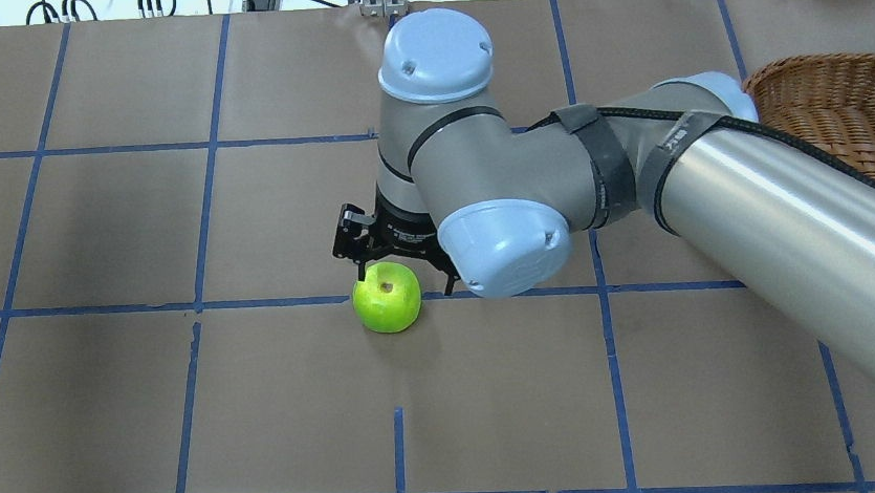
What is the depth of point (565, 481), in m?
0.785
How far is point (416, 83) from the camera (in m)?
0.483
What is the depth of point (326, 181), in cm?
95.4
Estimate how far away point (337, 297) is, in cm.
88.6
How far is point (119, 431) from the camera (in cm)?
83.3
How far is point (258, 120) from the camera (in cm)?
100.2
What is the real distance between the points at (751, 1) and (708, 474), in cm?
69.1
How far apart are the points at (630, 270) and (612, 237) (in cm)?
5.0
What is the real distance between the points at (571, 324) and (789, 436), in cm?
25.8
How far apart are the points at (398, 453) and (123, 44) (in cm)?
73.7
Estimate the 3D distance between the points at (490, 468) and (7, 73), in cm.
88.8
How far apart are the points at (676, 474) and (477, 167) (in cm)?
48.1
